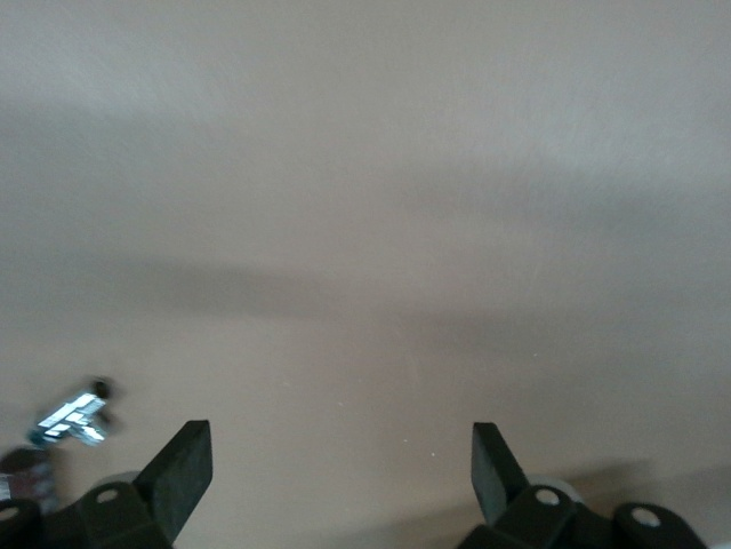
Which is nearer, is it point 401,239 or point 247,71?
point 247,71

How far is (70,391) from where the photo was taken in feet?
1.033

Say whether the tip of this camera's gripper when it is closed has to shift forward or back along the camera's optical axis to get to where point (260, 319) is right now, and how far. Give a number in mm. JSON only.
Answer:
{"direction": "forward", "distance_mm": 140}

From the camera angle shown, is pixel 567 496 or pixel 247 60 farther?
pixel 247 60

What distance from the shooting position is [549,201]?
28.8cm

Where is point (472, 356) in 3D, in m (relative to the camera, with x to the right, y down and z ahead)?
(0.075, 0.056, 0.320)

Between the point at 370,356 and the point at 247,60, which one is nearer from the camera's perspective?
the point at 247,60

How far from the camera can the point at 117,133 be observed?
265mm

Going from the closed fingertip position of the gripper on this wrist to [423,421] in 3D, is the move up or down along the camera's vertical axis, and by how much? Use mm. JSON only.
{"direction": "down", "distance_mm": 45}

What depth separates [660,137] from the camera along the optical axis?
27.8cm

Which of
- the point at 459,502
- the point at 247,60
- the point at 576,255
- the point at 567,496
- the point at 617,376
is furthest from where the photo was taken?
the point at 459,502

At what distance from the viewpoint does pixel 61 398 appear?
31.6cm

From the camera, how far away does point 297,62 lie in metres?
0.257

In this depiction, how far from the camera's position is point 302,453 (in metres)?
0.339

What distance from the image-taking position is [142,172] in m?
0.272

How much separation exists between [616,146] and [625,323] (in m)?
0.125

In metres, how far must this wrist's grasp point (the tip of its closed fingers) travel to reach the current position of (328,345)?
0.150

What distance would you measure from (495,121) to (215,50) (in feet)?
0.561

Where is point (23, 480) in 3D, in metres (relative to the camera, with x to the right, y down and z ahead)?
(-0.243, 0.141, 0.309)

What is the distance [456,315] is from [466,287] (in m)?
0.021

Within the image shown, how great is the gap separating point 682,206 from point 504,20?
170 millimetres

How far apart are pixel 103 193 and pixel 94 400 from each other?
14.0cm

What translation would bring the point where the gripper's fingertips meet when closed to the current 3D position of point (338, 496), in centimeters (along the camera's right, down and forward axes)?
(-1.4, 11.2, 18.9)

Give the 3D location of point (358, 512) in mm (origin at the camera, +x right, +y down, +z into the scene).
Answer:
(-9, 190, 359)

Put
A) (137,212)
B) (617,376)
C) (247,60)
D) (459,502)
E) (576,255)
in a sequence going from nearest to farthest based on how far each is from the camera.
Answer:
(247,60) < (137,212) < (576,255) < (617,376) < (459,502)

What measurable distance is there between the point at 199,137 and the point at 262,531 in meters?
0.307

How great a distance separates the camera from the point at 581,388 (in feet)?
1.091
